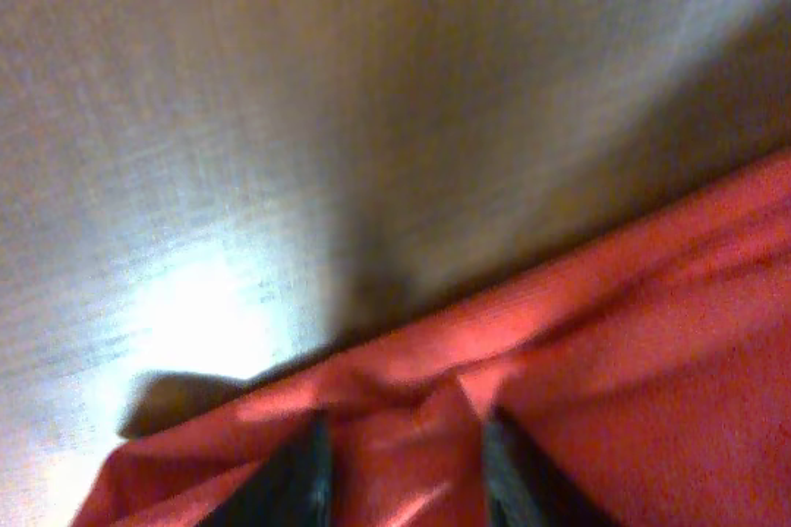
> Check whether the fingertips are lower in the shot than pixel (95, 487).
no
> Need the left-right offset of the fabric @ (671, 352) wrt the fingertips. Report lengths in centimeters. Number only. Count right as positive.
+5
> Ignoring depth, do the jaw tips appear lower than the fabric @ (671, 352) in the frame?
yes
